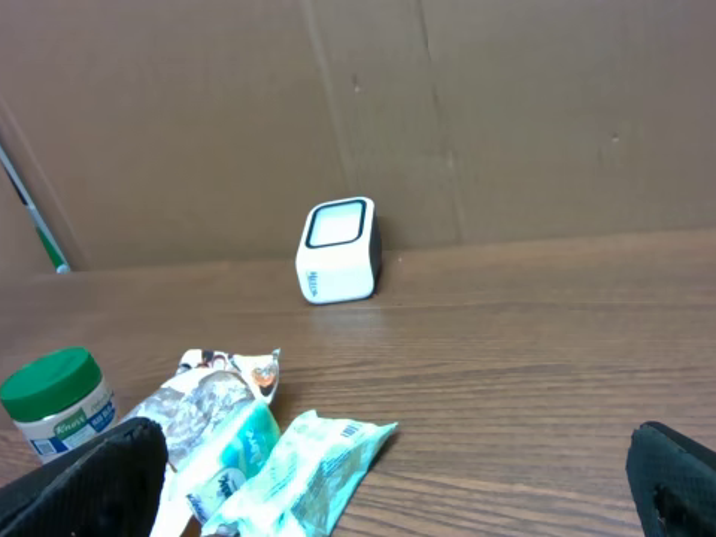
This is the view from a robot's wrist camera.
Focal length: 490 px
To list the green-lidded jar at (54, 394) after the teal packet at (290, 501) when naming things across the image from one edge to the other, which edge, left or right, do you begin at?
a: left
b: right
b
If you stood opposite the camera facing the lens, which side is the green-lidded jar on, left or right?
a: left
b: right
b
If objects were handed over in order from the top of the image to the bottom, which of the teal packet at (290, 501) or the green-lidded jar would be handed over last?
a: the teal packet
b: the green-lidded jar
a
